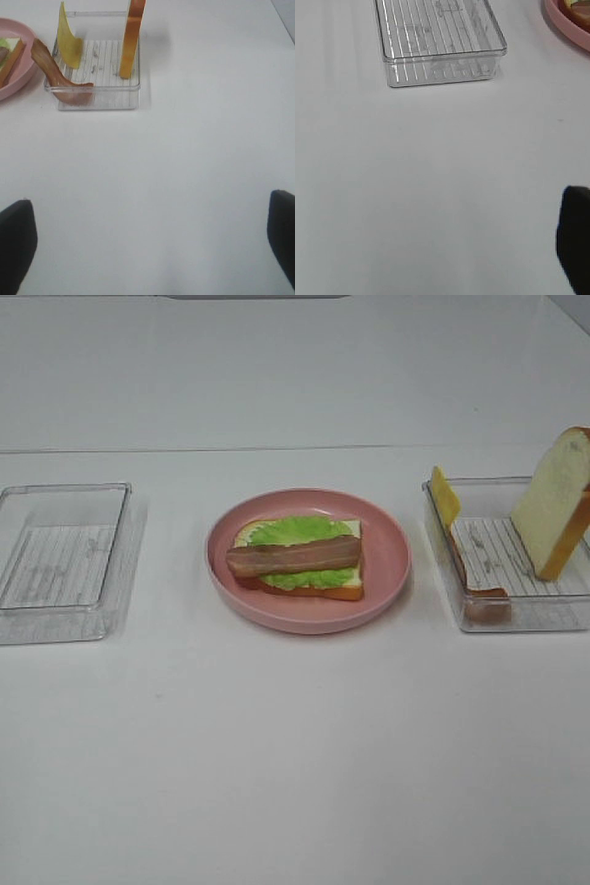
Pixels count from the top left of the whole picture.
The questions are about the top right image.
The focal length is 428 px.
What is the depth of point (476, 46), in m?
0.528
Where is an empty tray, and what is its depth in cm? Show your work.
Pixel: (435, 17)
Edge pixels: (378, 27), (492, 10)
Span in the image = sqrt((492 - 378)**2 + (27 - 10)**2) = 115 px
True span ~ 14.3 cm
Depth = focal length * true span / span in the image = 428 * 14.3 / 115 = 53.2 cm
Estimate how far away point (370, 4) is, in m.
0.578
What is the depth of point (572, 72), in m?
0.499
